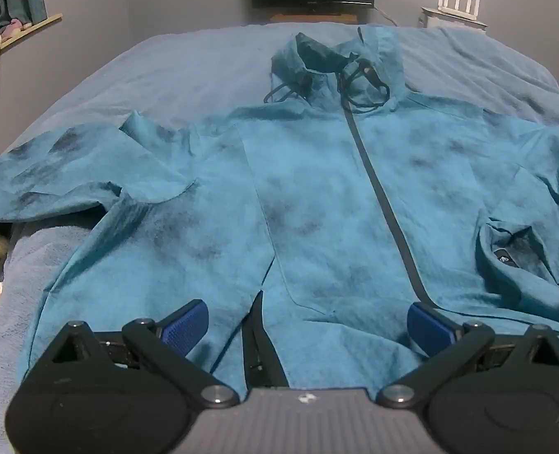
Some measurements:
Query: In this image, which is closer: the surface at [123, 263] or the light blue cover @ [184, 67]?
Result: The surface at [123, 263].
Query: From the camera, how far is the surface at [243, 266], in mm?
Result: 308 mm.
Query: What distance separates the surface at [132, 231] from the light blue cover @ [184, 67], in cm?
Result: 63 cm.
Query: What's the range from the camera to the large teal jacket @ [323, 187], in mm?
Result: 397 mm.
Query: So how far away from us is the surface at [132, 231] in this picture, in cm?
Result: 27 cm.
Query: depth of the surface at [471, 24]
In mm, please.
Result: 1315 mm.
